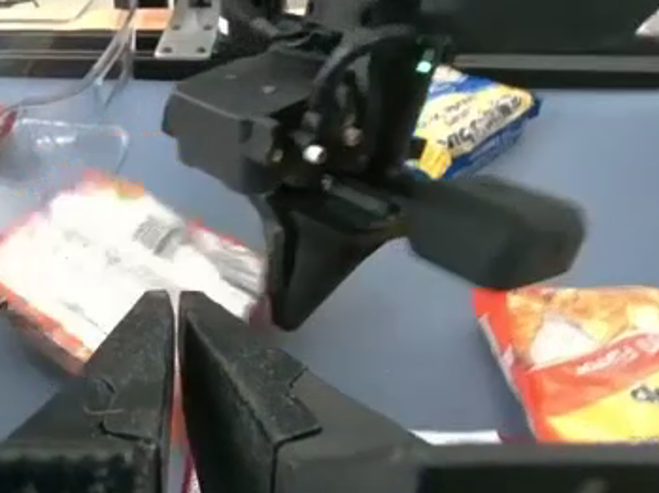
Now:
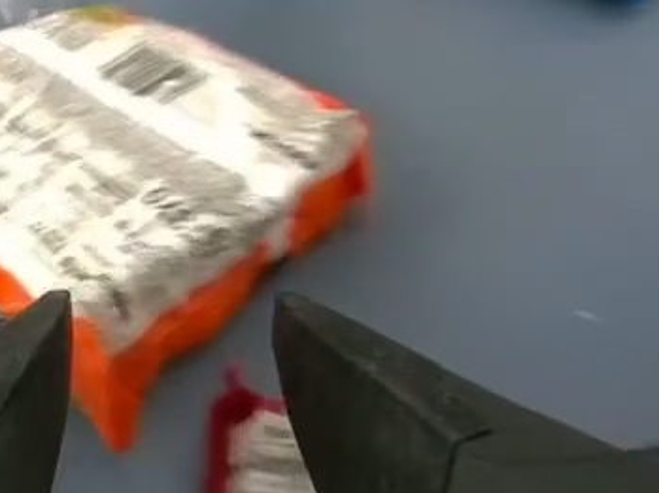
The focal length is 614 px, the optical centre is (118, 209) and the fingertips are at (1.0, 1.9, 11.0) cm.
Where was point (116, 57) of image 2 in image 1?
[134, 227]
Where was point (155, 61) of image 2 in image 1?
[157, 228]
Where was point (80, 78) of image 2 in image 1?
[114, 239]
